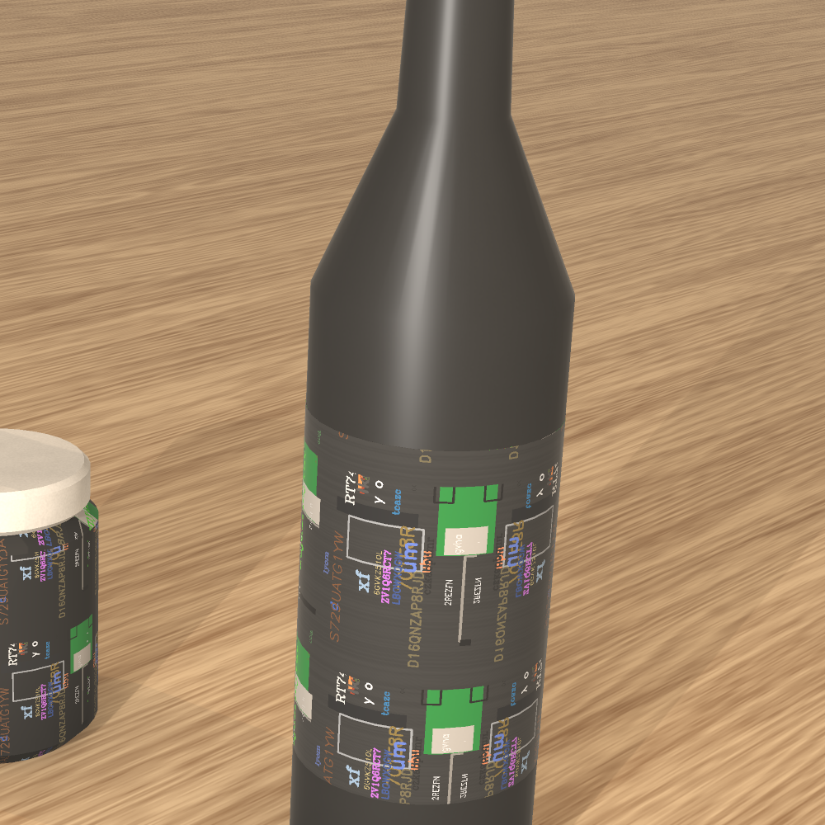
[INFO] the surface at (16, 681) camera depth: 0.675 meters
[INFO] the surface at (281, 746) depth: 0.712 meters
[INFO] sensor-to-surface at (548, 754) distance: 0.716 meters
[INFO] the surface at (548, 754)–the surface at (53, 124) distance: 1.116 meters
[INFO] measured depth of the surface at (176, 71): 1.993 meters
